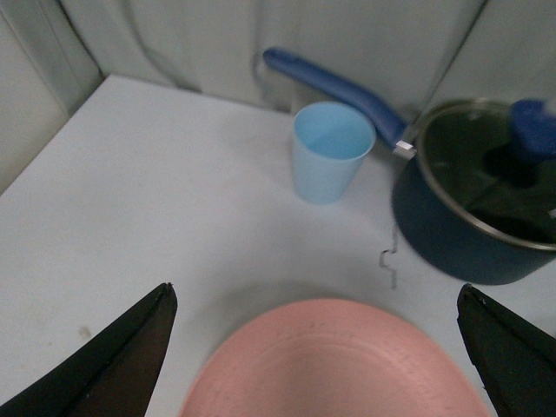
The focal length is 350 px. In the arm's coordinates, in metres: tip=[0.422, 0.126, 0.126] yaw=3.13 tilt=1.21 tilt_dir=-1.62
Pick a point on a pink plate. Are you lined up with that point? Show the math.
Pink plate: pixel (340, 364)
Spot straight below the gripper: (261, 411)
Offset right in the image ≈ 0.064 m
Offset up in the image ≈ 0.036 m
Image right, in the arm's axes = (cos(yaw), sin(yaw)) = (cos(3.13), sin(3.13)) = (-1.000, 0.012)
Image up, in the arm's axes = (-sin(yaw), cos(yaw)) = (-0.012, -1.000)
Move = offset right × image right + offset up × image up = 0.064 × (-1.000, 0.012) + 0.036 × (-0.012, -1.000) = (-0.064, -0.035) m
Goal = tip + move = (0.422, 0.126) + (-0.064, -0.035) = (0.358, 0.091) m
Length of the move = √((-0.064)² + (-0.035)²) = 0.073 m
Lined up (within 0.02 m)? 0.073 ≥ 0.02, so no
